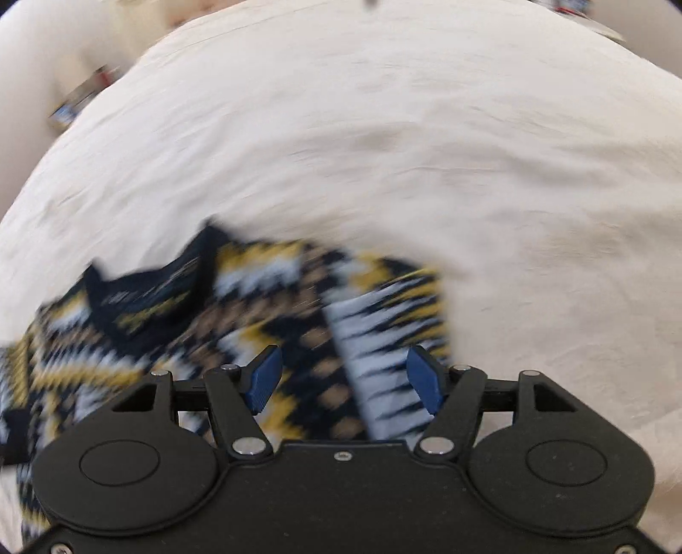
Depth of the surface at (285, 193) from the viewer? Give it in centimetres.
23.2
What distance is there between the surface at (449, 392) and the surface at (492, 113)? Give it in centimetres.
26.1
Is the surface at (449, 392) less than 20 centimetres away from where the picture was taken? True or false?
True.
